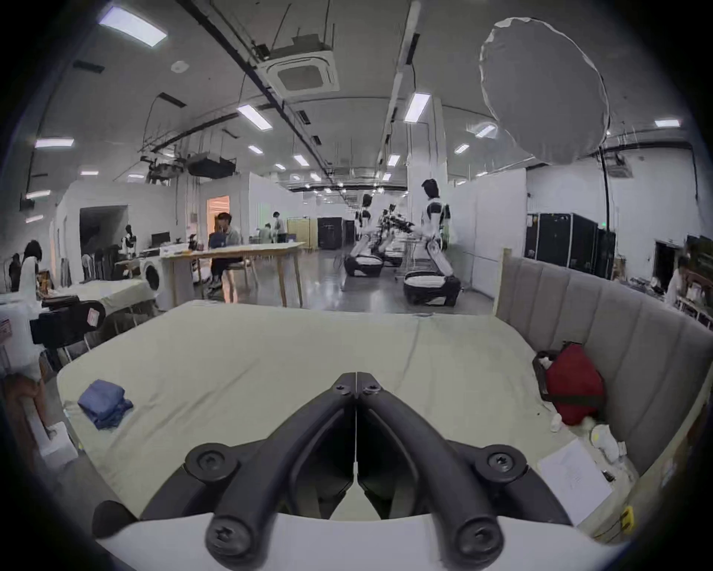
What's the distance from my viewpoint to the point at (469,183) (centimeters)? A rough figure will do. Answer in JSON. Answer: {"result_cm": 284}
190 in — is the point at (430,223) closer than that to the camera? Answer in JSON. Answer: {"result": true}
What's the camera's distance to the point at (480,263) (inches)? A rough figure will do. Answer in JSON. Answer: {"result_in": 110}
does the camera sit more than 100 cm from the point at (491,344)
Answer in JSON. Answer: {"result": false}
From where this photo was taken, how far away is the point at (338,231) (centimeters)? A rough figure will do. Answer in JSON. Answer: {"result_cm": 787}
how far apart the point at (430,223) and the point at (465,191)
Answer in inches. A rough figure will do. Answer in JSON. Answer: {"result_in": 58}
